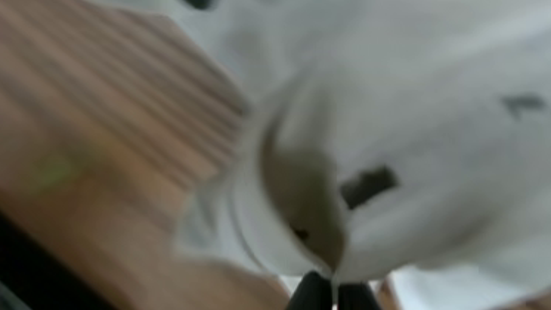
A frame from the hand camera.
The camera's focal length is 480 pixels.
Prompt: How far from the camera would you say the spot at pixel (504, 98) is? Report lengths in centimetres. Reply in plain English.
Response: In this image, the depth of the spot at pixel (504, 98) is roughly 10.3 centimetres.

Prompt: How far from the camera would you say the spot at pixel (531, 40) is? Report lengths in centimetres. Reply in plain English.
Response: From the lens, the spot at pixel (531, 40) is about 9.5 centimetres away.

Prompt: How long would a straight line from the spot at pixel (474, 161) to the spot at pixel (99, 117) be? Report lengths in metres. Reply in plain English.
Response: The distance separating the spot at pixel (474, 161) and the spot at pixel (99, 117) is roughly 0.144 metres.

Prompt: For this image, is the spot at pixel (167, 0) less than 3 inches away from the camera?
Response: no

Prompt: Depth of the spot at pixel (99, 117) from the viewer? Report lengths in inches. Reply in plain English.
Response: The spot at pixel (99, 117) lies at roughly 7.7 inches from the camera.

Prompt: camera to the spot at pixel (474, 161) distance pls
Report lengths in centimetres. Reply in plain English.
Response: The z-distance from the camera to the spot at pixel (474, 161) is 11.0 centimetres.

